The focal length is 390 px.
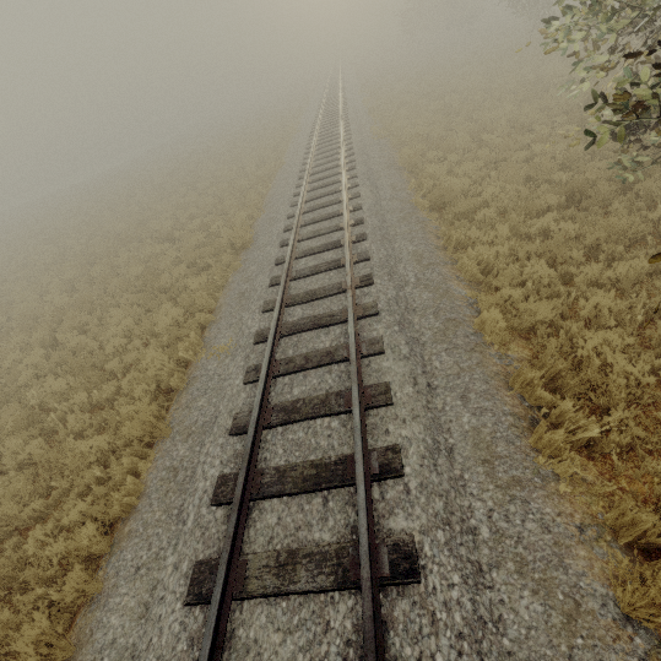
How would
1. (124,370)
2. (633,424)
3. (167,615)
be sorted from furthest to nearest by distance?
(124,370), (633,424), (167,615)

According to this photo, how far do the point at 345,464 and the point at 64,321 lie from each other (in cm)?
1107

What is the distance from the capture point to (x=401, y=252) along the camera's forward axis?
9093 mm

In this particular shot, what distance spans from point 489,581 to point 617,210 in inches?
317

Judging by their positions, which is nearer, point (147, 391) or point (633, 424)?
point (633, 424)

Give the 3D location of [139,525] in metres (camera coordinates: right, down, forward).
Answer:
(-2.63, 2.65, 5.42)

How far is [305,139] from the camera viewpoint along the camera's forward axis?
22.9m

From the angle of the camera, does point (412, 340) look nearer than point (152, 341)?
Yes

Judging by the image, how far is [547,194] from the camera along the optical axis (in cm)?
922

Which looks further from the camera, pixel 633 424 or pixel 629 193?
pixel 629 193

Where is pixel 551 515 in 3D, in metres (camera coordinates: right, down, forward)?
(2.21, 1.84, 4.09)

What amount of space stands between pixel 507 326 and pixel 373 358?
223cm

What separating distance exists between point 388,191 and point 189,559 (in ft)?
36.3

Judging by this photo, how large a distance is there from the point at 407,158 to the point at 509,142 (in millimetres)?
3296

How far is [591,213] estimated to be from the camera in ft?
28.0

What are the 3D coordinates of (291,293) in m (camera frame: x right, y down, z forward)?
(-0.90, -0.85, 8.82)

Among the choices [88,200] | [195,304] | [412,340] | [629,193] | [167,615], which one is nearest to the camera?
[167,615]

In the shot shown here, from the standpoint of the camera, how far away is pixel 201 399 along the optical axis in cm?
712

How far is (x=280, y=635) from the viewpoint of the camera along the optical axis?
381 centimetres

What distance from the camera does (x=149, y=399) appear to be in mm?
7814

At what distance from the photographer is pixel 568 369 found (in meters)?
5.75
